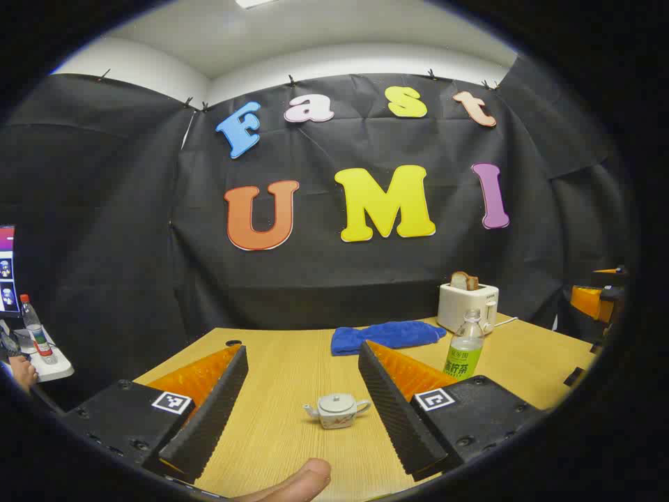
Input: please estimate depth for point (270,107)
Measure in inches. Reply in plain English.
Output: Its depth is about 33.9 inches.
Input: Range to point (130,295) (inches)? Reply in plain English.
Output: 19.7 inches.
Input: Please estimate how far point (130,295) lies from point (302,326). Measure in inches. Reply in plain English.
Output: Straight line: 25.1 inches.
